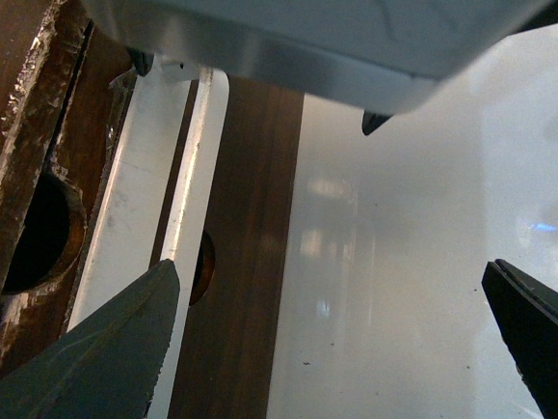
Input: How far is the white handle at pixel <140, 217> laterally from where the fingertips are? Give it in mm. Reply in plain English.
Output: To line the gripper up with the white handle at pixel <140, 217>, it needs to move 71 millimeters to the left.
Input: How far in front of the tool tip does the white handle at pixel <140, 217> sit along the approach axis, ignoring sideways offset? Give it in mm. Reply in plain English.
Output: To be level with the white handle at pixel <140, 217>, the gripper must still advance 54 millimeters.
